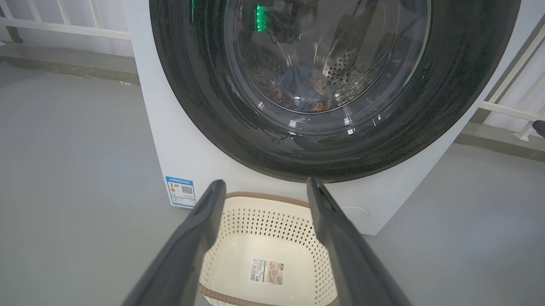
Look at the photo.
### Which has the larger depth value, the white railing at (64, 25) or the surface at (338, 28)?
The white railing at (64, 25), by depth.

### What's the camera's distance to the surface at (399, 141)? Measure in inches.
Somewhere near 13.7 inches.

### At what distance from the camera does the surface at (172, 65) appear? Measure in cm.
It's 30.5 centimetres away.

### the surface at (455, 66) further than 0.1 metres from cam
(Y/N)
Y.

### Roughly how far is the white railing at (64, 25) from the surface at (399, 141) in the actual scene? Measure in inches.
I get 54.7 inches.

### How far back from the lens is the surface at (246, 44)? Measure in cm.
It's 32.8 centimetres away.

